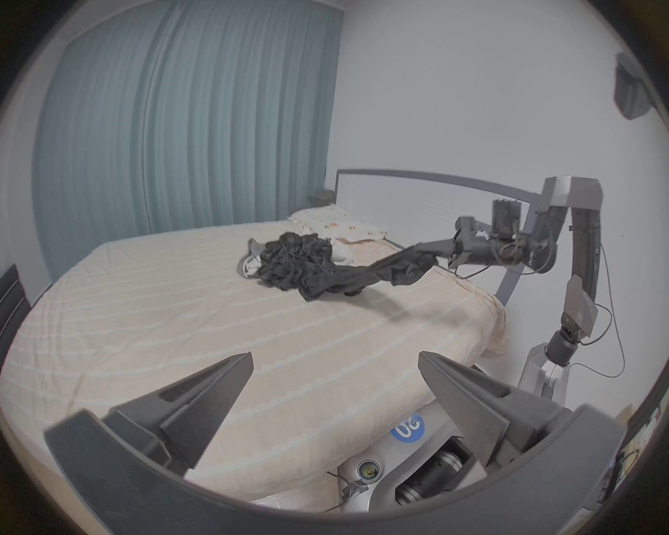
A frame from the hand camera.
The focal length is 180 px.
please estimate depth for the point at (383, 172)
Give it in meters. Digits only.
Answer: 1.045
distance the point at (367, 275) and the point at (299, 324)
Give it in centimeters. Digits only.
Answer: 21.9
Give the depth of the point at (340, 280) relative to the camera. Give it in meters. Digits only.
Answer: 0.521
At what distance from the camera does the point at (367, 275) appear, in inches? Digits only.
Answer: 18.6
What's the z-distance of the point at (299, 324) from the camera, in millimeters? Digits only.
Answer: 451
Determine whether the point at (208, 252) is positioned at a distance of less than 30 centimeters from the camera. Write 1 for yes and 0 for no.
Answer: 0
